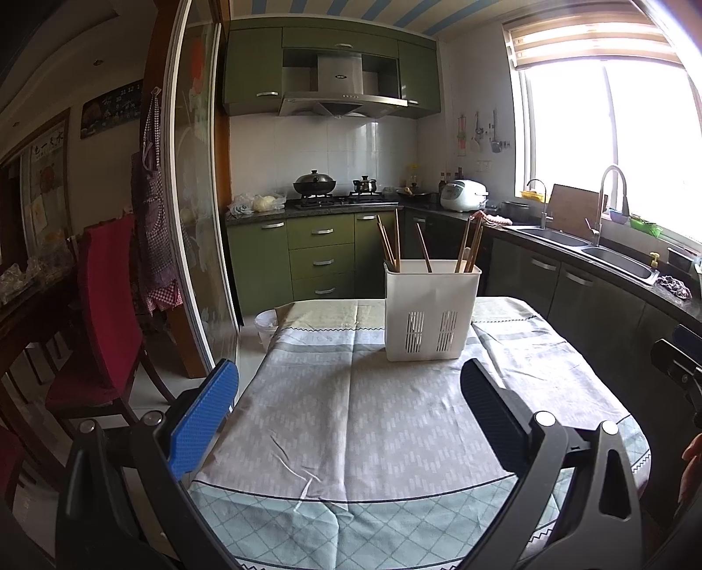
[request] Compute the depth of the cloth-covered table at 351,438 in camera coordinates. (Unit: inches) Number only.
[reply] 11.6
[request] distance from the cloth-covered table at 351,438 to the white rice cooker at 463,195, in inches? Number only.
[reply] 64.2
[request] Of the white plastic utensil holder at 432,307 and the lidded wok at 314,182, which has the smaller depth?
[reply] white plastic utensil holder
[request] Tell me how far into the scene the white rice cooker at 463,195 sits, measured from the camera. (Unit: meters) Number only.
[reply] 1.538
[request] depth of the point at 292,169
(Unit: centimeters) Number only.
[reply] 208.4
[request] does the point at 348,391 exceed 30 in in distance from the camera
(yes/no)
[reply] no
